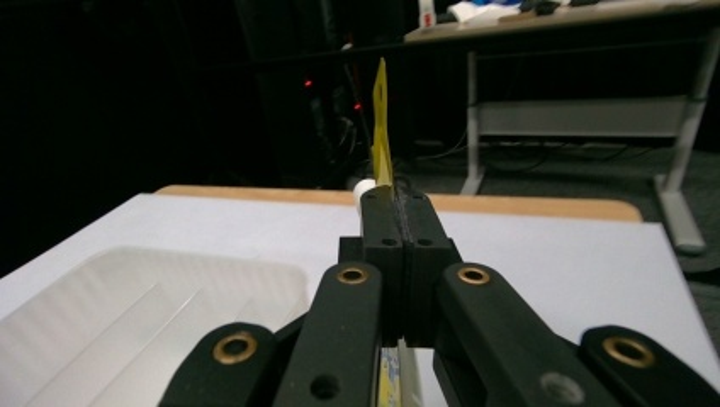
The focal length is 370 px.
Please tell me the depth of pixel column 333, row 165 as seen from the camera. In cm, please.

The depth is 195.9cm.

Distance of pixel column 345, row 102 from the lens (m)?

Looks like 2.032m.

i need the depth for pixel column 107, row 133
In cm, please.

124.4cm.

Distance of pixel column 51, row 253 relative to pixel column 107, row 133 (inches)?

Close to 34.4in.

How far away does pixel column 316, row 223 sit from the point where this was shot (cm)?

Its depth is about 48.2cm.

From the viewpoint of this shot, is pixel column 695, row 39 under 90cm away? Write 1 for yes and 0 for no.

0

